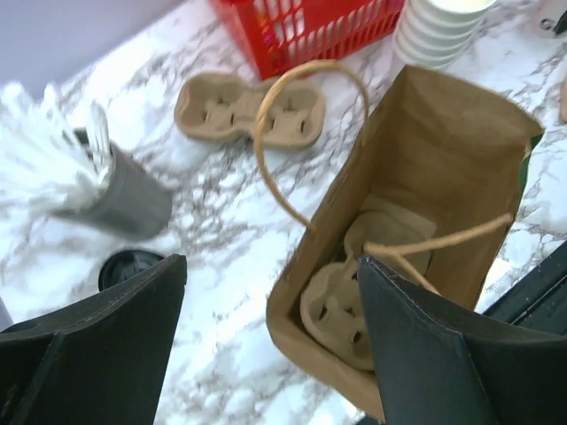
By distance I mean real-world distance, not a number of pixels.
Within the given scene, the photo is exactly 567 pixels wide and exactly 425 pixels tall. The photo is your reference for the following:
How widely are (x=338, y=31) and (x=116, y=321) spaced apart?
1.668 feet

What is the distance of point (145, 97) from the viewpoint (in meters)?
0.586

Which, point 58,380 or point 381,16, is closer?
point 58,380

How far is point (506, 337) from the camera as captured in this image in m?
0.061

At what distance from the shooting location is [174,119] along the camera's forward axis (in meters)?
0.500

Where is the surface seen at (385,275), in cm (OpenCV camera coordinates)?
(3.2, 1.9, 11.2)

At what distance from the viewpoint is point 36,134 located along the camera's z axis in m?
0.358

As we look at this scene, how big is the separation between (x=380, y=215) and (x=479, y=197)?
14.9 cm

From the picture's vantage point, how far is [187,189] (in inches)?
21.10

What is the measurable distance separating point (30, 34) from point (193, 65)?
242 mm

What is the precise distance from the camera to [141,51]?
2.007 feet

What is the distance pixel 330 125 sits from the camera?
0.542m

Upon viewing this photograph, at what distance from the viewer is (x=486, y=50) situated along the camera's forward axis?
0.550 m

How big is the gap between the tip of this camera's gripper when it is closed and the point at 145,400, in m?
0.069

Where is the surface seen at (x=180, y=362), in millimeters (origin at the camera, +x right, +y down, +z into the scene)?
(-145, 200, 473)

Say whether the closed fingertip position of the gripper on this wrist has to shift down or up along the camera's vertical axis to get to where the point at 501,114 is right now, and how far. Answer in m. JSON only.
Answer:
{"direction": "up", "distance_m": 0.094}

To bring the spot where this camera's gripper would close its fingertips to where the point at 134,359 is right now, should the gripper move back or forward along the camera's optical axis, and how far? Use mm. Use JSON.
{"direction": "back", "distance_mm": 53}

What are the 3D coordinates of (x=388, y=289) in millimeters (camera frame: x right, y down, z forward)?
(31, 22, 104)

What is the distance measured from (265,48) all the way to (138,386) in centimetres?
42.8

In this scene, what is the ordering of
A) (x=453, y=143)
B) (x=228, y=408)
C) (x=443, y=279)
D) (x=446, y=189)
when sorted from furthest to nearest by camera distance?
(x=228, y=408), (x=446, y=189), (x=443, y=279), (x=453, y=143)

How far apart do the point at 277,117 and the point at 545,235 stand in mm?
414

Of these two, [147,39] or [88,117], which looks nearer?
[88,117]

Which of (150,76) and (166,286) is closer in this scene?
(166,286)

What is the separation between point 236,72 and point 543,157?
491mm

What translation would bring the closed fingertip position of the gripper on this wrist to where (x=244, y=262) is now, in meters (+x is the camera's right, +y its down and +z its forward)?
(-0.054, 0.047, 0.351)

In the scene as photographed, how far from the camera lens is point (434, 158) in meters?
0.342

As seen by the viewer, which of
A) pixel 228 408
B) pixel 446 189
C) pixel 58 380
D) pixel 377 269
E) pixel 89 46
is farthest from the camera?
pixel 89 46
